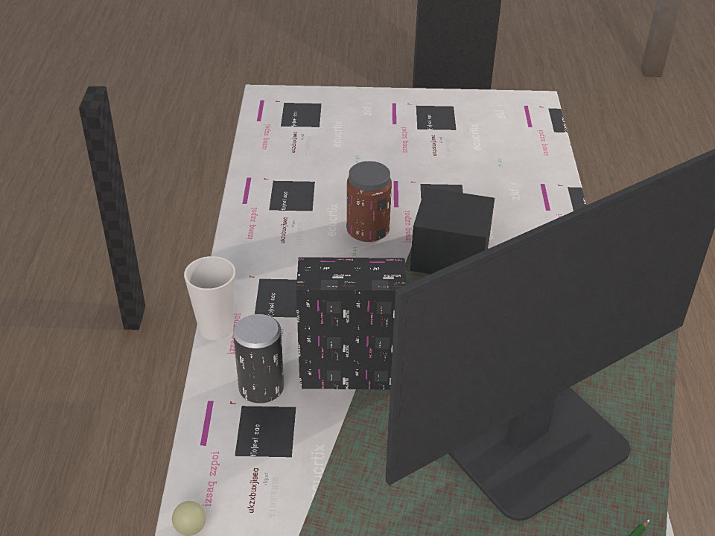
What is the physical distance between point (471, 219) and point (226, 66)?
254.9 cm

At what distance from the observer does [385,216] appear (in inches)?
64.53

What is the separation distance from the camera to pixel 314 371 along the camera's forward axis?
4.554 feet

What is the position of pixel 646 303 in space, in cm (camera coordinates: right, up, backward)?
(37.8, -4.6, -126.9)

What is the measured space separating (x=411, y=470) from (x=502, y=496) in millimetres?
164

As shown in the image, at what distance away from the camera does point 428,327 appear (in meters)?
1.02

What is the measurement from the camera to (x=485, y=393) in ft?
3.82

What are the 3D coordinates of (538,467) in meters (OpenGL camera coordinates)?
(0.242, -0.267, -1.301)

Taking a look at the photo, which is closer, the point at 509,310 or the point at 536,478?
the point at 509,310

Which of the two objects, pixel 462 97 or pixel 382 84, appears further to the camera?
pixel 382 84

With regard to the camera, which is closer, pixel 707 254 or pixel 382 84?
pixel 707 254

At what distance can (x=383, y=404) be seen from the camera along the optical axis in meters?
1.39

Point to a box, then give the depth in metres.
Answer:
[346,321], 1.322 metres

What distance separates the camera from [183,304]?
285.0 cm

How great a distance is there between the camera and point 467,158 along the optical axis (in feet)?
6.11

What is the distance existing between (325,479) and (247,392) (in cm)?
17.5

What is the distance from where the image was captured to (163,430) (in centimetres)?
249.6

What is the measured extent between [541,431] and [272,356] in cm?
38.4
